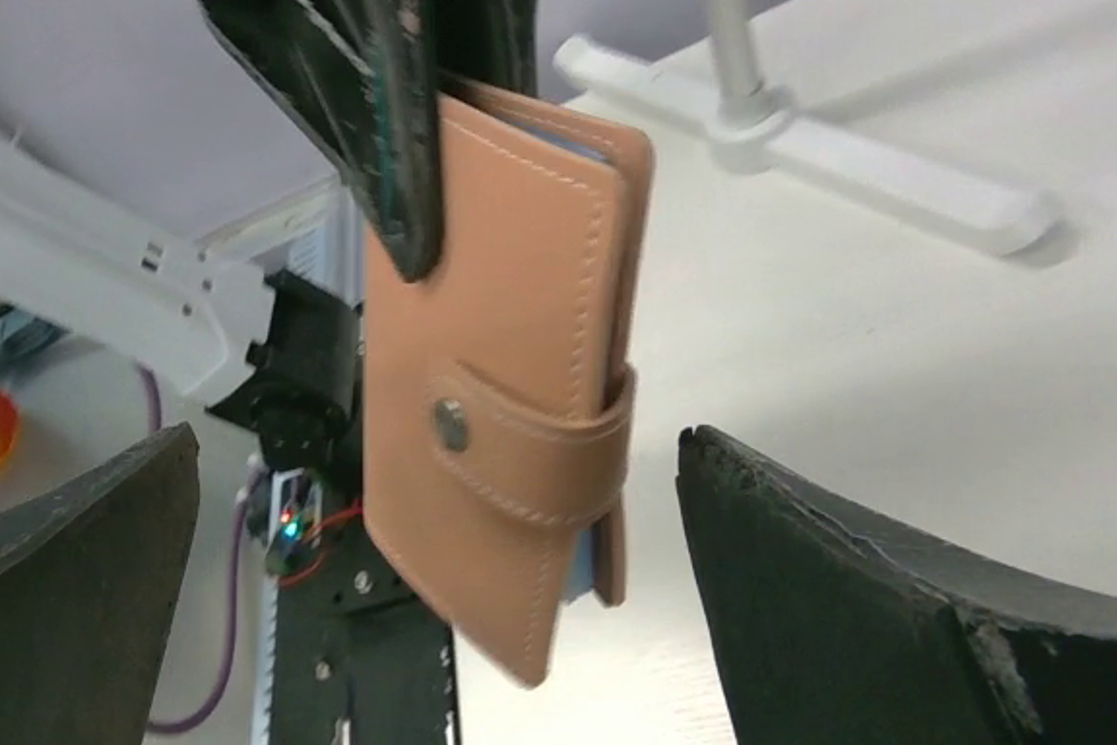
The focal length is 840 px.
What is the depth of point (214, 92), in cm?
68.1
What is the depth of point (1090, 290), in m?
0.39
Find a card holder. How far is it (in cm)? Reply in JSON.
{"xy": [501, 381], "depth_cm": 14.4}
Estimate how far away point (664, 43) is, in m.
0.67
